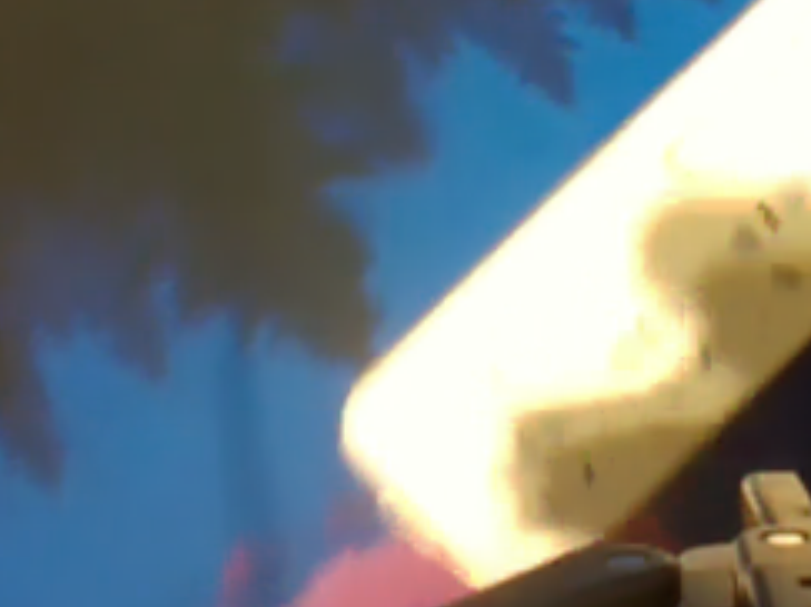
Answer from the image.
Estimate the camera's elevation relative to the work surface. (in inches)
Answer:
15.9 inches
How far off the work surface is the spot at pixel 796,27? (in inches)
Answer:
1.0 inches
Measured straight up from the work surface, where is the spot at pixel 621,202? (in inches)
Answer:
0.9 inches
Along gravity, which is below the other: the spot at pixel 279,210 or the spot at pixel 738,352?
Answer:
the spot at pixel 279,210
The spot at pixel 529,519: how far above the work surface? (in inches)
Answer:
1.1 inches
